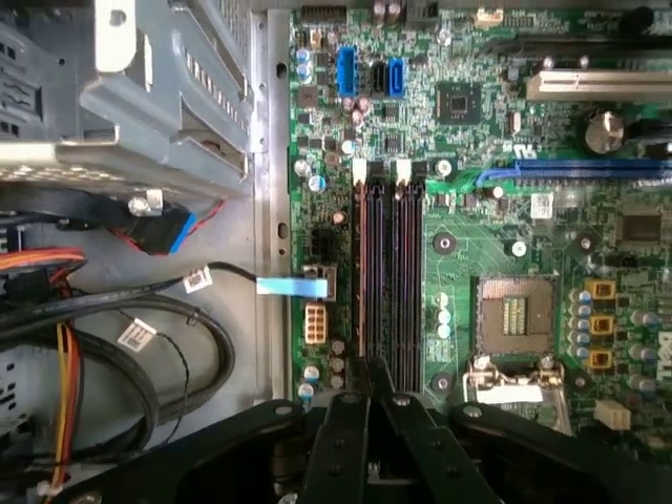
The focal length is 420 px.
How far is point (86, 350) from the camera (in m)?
0.19
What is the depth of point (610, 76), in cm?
19.8
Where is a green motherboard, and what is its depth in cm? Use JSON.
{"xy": [500, 268], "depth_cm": 21.8}
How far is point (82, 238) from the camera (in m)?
0.23
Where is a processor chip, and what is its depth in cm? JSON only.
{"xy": [515, 319], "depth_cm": 21.9}
